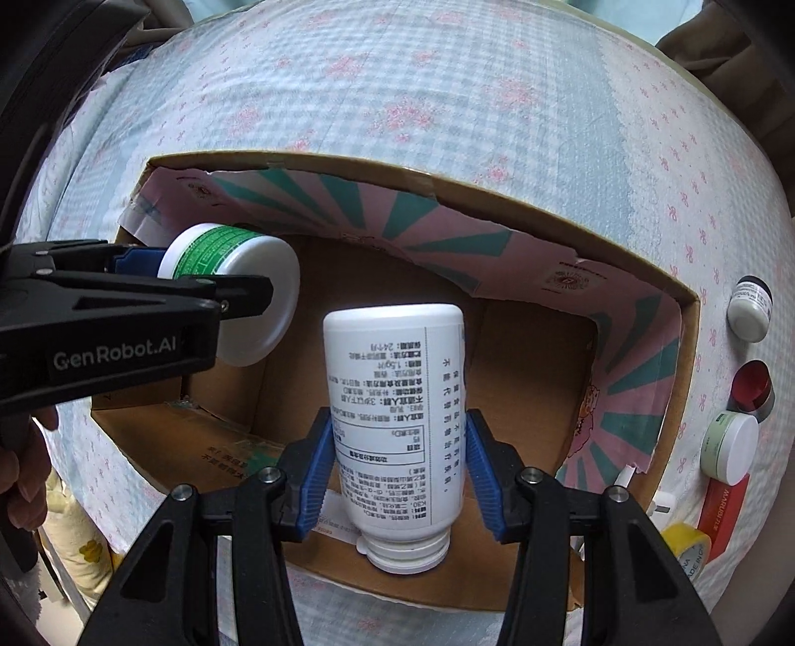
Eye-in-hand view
is the white bottle located at x=398, y=398 thinner than 10 cm across
Return a boolean. True
Which is closer: the blue checked bedspread located at x=398, y=100, the white bottle located at x=398, y=398? The white bottle is closer.
